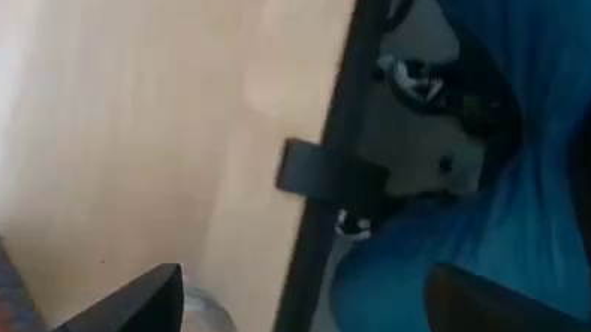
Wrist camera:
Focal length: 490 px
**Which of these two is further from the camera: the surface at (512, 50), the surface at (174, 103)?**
The farther one is the surface at (512, 50).

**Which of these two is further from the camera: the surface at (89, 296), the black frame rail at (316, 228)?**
The farther one is the black frame rail at (316, 228).

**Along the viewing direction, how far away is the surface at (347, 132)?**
The camera is 253 mm from the surface at (347, 132).

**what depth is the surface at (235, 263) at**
It's 228 mm away.

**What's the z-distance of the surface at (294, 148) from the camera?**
It's roughly 239 mm from the lens.

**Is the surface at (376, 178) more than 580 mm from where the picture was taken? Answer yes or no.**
No

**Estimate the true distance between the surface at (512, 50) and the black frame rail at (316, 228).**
Roughly 483 mm in a straight line.

